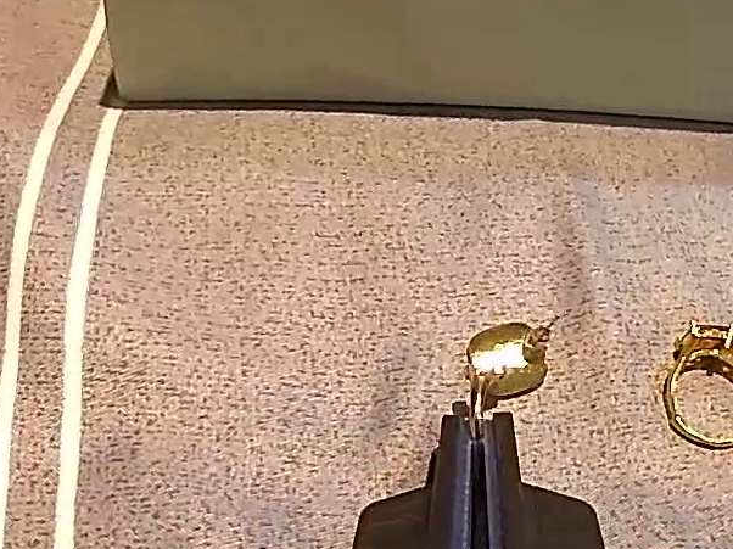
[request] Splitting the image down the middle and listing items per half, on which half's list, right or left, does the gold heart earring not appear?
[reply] left
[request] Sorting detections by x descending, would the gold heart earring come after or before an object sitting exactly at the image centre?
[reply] before
